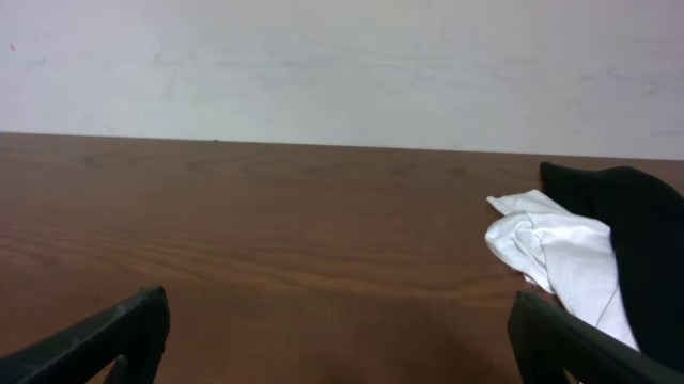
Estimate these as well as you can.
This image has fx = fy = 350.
Question: What lateral correction lines the TCP up with the white garment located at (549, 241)?
A) 0.219 meters right
B) 0.219 meters left
Answer: A

Question: How much farther forward along the gripper's axis is the white garment than the fingertips?
A) 0.110 meters
B) 0.235 meters
Answer: B

